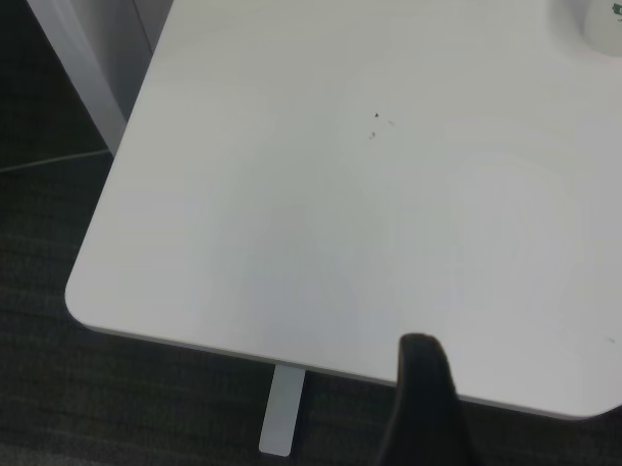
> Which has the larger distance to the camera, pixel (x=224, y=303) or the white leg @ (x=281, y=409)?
white leg @ (x=281, y=409)
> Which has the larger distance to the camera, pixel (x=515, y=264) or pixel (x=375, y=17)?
pixel (x=375, y=17)
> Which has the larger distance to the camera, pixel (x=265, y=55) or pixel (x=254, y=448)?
pixel (x=254, y=448)
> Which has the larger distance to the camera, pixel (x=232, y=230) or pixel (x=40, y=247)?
pixel (x=40, y=247)
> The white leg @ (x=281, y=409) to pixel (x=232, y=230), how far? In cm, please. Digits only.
94.9
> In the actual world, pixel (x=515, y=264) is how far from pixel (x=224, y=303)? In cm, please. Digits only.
23.4
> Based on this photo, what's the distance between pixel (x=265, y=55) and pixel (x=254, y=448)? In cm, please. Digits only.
99.9
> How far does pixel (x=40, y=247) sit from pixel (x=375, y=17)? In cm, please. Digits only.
124.4
